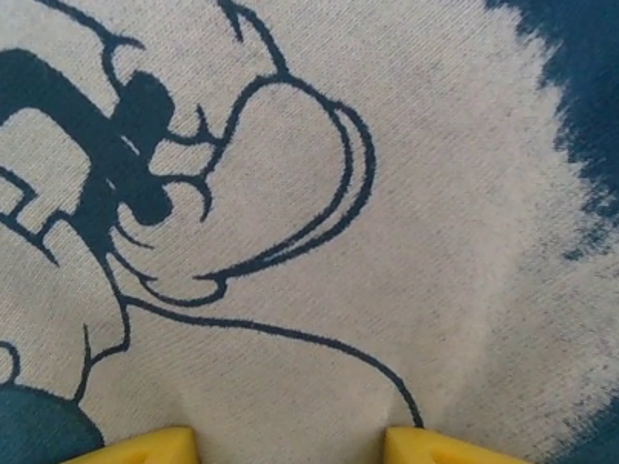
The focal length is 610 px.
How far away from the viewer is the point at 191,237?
0.08m

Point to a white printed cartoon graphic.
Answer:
[263,185]

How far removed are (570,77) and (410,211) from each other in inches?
0.97

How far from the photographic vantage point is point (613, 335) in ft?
0.26

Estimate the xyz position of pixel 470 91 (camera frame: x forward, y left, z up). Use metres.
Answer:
(0.075, -0.020, 0.017)

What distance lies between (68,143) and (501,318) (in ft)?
0.20

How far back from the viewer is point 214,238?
7.6cm

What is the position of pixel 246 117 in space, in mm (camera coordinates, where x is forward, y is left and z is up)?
(74, 8, 14)

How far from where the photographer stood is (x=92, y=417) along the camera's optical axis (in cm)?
8.2

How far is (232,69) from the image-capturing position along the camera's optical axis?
2.89 inches

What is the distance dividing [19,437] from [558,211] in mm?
78

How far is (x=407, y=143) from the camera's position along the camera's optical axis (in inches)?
2.97

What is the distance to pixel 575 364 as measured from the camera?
7.9 centimetres

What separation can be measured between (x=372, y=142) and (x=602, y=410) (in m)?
0.05

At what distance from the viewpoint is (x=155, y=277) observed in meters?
0.08
